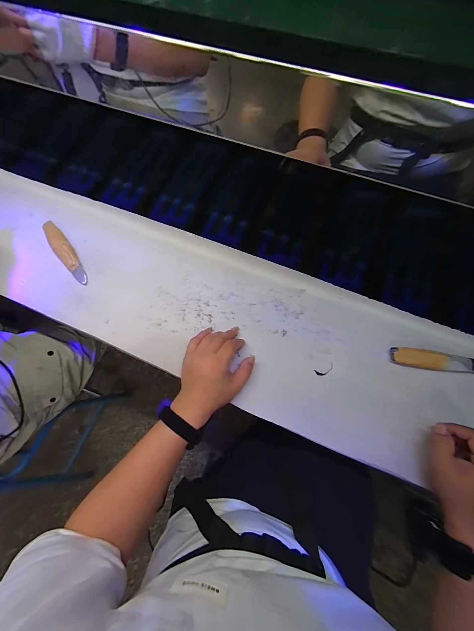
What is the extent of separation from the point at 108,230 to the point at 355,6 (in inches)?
20.17

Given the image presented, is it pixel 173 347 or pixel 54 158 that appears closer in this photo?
pixel 173 347

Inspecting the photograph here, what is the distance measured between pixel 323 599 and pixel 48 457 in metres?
1.314

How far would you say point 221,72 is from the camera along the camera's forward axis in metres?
0.747

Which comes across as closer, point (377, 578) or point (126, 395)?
point (377, 578)

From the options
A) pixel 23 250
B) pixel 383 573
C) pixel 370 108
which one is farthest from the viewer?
pixel 370 108

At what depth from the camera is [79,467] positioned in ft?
3.873

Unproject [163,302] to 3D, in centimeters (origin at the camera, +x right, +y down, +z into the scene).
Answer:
(-13.9, -2.4, 50.3)

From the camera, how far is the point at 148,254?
0.542 metres

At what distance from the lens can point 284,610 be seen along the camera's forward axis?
0.776ft

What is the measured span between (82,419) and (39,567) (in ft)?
3.694

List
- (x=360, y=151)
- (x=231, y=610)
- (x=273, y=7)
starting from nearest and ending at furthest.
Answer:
(x=231, y=610), (x=273, y=7), (x=360, y=151)

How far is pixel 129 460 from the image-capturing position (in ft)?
1.269

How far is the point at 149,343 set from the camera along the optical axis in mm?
476

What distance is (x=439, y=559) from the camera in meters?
0.354

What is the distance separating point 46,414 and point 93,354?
0.189 meters

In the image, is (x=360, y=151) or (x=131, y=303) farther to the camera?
(x=360, y=151)

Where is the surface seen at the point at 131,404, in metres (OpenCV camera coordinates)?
(-0.492, 0.413, 1.240)

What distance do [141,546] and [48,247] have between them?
78.3cm

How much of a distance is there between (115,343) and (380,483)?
526 millimetres

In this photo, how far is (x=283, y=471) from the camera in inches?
22.14

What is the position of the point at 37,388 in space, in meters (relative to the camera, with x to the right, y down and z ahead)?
(-0.477, 0.174, 0.636)

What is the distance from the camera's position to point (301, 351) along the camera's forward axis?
470 millimetres
